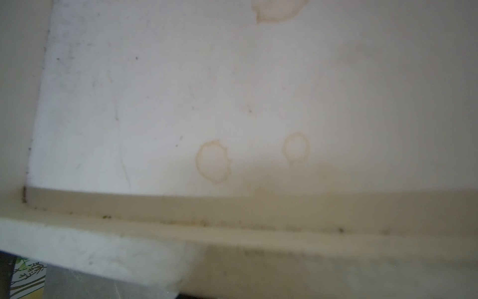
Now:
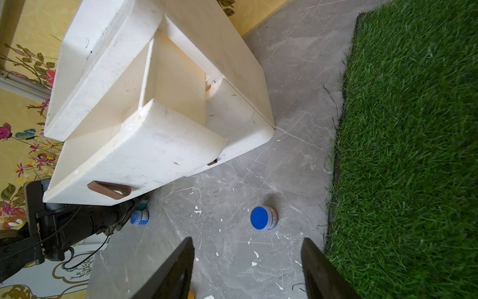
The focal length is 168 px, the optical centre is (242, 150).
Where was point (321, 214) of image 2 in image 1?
out of view
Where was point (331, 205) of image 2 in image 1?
out of view
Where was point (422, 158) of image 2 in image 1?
out of view
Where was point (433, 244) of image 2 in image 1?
out of view
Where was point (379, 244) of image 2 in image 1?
out of view
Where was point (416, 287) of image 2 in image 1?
out of view
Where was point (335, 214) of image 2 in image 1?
out of view
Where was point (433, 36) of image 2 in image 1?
out of view
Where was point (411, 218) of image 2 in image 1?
out of view
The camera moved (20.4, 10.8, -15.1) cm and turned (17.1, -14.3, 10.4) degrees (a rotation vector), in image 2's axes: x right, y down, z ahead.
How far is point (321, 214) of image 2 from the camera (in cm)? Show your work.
Same point in image 1: out of view, so can't triangulate
Depth ~ 23.7 cm
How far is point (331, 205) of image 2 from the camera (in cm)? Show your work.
Same point in image 1: out of view, so can't triangulate
Depth ~ 22.9 cm
